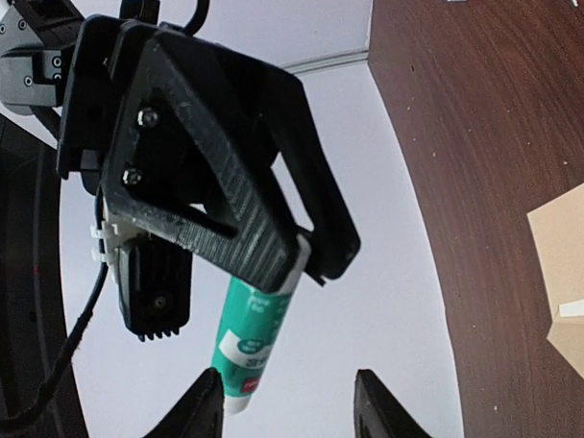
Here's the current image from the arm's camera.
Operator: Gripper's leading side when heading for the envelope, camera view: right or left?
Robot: right
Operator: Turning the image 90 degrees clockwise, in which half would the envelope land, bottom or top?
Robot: bottom
